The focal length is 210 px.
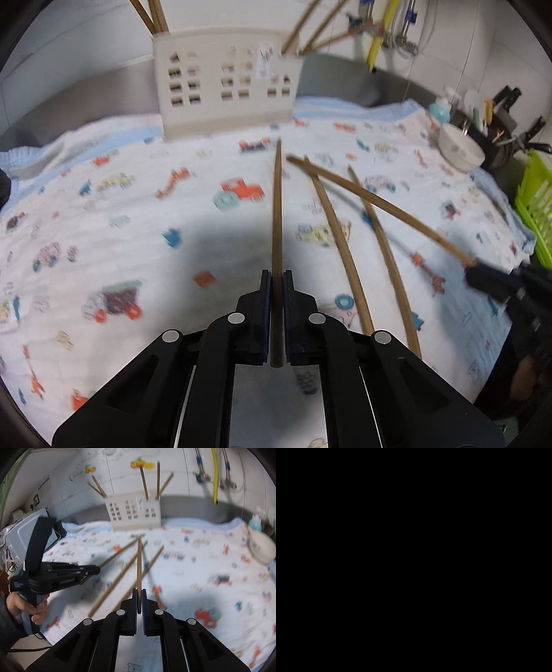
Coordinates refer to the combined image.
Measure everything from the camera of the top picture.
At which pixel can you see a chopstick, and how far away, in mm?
[276,214], 176 mm

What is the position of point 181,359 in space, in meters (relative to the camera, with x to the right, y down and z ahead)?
(-0.035, 0.050, 0.060)

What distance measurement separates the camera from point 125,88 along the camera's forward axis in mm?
206

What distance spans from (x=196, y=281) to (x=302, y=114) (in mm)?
317

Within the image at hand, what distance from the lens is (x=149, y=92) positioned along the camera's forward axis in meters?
0.233

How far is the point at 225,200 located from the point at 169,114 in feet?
0.482

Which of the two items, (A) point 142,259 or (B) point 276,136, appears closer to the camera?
(A) point 142,259

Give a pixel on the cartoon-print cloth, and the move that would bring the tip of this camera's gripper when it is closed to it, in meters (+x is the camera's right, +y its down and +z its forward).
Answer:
(114, 240), offset (-0.136, -0.019, 0.008)

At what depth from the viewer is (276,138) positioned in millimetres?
262

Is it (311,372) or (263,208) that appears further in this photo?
(263,208)

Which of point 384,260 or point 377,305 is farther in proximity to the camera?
point 384,260

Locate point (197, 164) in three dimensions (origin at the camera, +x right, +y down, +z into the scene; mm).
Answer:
(-86, -63, 211)

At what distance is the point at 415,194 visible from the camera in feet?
0.761

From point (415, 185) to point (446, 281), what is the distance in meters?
0.145

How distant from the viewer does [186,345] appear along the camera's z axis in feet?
0.223

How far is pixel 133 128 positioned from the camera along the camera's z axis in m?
0.237

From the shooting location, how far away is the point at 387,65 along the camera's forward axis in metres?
0.391

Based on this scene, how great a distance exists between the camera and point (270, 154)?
23.5 cm

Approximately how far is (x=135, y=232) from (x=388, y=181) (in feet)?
0.917
